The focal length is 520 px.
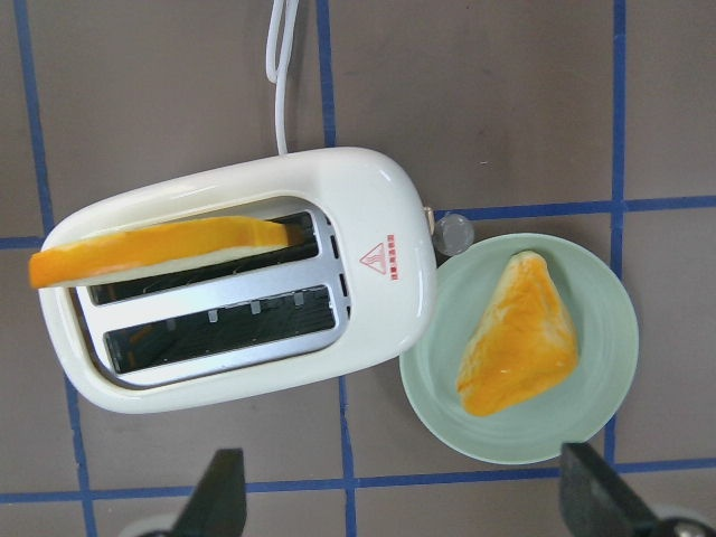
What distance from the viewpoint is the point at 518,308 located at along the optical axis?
0.406m

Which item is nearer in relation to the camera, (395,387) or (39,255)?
(39,255)

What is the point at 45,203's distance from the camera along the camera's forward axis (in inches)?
17.44

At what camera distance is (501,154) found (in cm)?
43.2

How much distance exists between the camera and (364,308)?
0.288 m

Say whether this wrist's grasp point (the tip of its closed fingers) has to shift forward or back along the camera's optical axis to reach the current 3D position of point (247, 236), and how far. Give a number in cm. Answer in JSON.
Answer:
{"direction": "forward", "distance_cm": 7.1}

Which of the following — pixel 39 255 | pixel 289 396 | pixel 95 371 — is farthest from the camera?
pixel 289 396

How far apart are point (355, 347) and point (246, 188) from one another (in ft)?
0.345

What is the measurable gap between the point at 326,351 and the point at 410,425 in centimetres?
21.2

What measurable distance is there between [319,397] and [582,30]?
0.378m

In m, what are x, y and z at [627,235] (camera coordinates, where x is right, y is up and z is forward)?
(0.227, 0.028, 0.442)

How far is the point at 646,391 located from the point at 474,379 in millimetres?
169

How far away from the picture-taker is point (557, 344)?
0.404m

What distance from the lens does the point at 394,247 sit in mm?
281

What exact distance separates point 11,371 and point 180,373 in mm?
275

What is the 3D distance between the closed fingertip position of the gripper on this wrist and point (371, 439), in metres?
0.327

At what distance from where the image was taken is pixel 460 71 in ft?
1.383

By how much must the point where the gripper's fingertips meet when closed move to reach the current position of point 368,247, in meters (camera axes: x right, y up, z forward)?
(-0.007, 0.069, 0.121)

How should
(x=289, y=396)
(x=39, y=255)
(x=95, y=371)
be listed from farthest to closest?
(x=289, y=396) → (x=95, y=371) → (x=39, y=255)

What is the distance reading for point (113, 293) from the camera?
0.299 metres

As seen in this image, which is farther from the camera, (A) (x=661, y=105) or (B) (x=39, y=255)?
(A) (x=661, y=105)

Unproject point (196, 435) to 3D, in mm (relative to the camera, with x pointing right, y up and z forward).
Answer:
(-150, -153, 474)

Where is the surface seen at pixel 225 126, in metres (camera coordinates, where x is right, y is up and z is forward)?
(-0.111, 0.117, 0.430)

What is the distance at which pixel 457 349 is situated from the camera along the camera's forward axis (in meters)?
0.455

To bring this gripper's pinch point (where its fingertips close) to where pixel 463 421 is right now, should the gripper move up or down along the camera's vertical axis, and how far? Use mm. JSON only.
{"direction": "down", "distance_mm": 77}

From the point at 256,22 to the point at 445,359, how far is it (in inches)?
12.64
